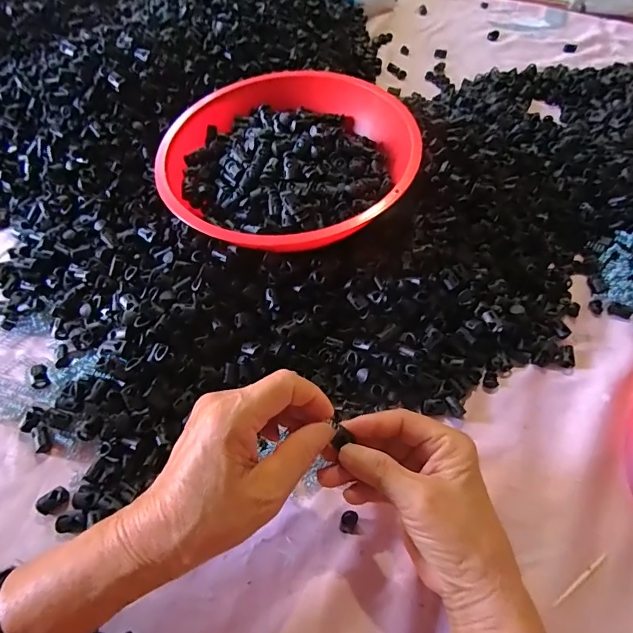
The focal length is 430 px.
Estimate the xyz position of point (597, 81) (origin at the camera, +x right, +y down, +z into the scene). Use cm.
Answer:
(41.3, -34.5, 63.5)

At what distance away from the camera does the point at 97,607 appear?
219mm

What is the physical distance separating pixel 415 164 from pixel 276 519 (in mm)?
317

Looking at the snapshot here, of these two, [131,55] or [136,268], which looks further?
[131,55]

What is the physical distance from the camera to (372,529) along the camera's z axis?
314 millimetres

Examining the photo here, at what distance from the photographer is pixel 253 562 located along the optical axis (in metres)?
0.30

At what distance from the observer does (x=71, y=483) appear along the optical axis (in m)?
0.33

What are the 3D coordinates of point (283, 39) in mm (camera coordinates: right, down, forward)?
(-43, -365, 569)

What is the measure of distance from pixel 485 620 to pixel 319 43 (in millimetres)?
683

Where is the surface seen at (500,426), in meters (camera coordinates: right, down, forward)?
(0.155, 0.093, 0.364)

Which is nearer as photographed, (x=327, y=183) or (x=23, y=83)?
(x=327, y=183)

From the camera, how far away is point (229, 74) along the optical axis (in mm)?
507

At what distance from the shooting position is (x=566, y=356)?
1.302 ft

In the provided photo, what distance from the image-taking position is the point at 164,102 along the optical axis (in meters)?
0.49

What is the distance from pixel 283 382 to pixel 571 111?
0.64m

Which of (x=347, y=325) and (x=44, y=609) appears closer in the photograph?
(x=44, y=609)

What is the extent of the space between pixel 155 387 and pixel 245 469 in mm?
137

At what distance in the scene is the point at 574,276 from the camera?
0.46m

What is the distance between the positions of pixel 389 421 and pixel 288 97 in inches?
15.47

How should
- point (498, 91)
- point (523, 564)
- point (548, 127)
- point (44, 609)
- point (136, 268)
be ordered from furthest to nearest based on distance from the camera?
1. point (498, 91)
2. point (548, 127)
3. point (136, 268)
4. point (523, 564)
5. point (44, 609)

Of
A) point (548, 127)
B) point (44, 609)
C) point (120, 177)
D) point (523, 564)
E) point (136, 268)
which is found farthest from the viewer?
point (548, 127)

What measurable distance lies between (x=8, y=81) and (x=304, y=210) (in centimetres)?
40.4

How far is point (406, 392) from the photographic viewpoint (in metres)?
0.37
